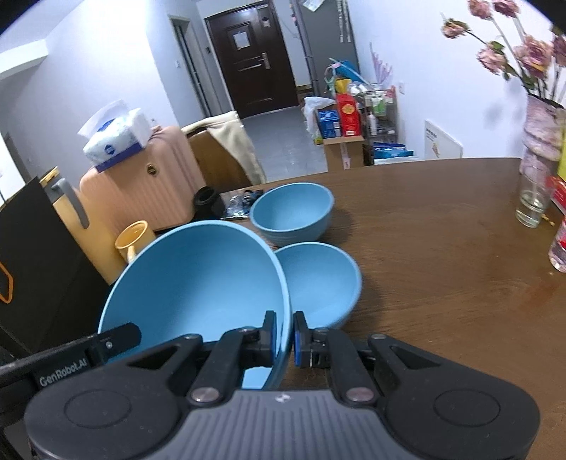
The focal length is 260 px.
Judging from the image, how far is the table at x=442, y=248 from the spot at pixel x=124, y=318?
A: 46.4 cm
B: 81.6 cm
A
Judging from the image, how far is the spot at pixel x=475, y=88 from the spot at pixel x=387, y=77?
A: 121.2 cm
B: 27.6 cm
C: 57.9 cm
A
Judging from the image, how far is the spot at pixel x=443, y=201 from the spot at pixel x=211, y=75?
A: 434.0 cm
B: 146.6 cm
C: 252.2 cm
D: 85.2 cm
A
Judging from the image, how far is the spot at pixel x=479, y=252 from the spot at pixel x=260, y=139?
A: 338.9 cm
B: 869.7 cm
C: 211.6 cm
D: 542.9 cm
A
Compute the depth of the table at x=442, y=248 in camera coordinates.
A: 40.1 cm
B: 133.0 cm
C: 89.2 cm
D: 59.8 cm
A
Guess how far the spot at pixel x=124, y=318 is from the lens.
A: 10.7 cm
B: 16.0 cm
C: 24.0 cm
B
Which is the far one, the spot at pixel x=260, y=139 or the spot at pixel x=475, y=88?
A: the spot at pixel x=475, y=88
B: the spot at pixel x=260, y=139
B
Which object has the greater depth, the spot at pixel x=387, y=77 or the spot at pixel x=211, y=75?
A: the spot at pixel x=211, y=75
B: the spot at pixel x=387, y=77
A
